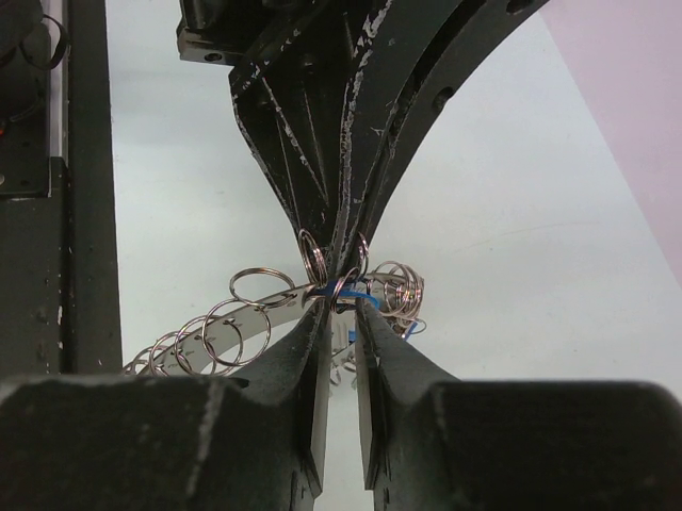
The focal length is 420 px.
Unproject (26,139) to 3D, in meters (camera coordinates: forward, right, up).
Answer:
(0.369, -0.286, 0.106)

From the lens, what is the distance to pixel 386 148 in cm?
13.8

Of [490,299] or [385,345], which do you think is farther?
[490,299]

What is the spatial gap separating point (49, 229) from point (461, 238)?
0.416 meters

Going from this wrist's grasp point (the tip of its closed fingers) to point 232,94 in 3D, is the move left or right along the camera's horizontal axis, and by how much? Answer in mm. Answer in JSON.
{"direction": "left", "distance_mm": 40}

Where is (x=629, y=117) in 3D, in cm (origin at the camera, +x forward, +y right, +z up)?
(62.9, 43.3, 21.5)

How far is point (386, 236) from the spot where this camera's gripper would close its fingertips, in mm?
319

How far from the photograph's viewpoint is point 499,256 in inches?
19.86

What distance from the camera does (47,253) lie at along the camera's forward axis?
34.2 centimetres

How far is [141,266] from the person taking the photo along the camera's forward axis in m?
0.367

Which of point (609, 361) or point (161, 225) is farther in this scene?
point (609, 361)

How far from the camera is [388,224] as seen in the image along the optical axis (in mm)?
471

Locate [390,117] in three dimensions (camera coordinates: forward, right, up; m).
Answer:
(0.128, 0.014, 0.043)

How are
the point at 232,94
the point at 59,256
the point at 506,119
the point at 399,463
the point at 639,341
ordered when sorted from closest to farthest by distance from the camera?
the point at 399,463 < the point at 232,94 < the point at 59,256 < the point at 639,341 < the point at 506,119

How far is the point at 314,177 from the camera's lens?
0.151 meters

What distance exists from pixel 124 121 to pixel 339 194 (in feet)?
1.211

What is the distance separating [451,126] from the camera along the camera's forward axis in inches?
22.32

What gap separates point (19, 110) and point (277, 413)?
454 millimetres

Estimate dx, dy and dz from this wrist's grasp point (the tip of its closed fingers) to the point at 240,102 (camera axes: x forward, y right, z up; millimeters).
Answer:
(3, -37, 74)

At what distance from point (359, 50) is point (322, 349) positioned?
84 mm

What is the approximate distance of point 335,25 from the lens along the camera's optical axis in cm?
12.5

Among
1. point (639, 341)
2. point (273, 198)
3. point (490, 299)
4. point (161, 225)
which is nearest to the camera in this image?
point (161, 225)

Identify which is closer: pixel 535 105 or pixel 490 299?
pixel 490 299

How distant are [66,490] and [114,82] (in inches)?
19.65

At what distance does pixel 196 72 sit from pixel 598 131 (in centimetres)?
61.3

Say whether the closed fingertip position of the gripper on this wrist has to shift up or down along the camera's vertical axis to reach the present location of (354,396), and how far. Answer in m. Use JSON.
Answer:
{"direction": "down", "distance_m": 0.110}

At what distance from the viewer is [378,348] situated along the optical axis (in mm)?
96
